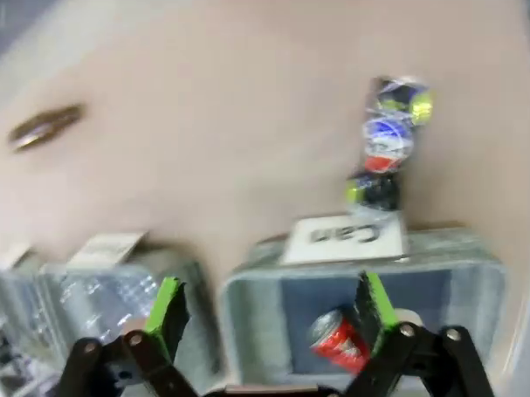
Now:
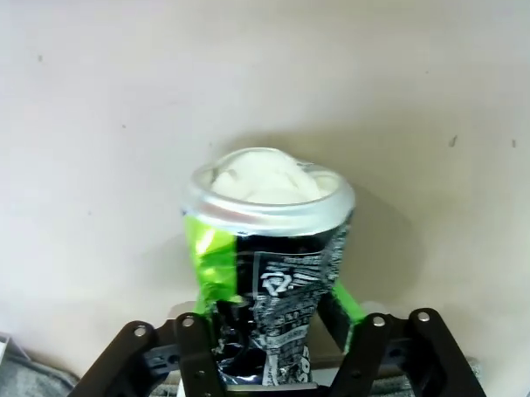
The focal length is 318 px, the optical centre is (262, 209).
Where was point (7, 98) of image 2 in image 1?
[228, 59]
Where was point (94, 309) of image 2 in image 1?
[248, 183]
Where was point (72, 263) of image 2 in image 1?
[245, 150]
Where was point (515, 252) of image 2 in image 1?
[479, 152]
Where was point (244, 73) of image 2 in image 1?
[353, 63]
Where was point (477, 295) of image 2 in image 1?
[462, 176]
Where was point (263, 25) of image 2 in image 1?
[360, 46]
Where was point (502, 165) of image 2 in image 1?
[460, 104]
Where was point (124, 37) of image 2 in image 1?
[304, 43]
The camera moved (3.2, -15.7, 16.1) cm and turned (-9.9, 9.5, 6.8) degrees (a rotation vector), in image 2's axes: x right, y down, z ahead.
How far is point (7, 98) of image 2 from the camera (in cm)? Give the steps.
Match in image 1: (228, 59)
Lens distortion: too large to triangulate
Estimated depth ≈ 13.4 cm
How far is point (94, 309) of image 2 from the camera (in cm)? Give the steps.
Match in image 1: (248, 183)
Lens distortion: too large to triangulate
Estimated depth ≈ 19.2 cm
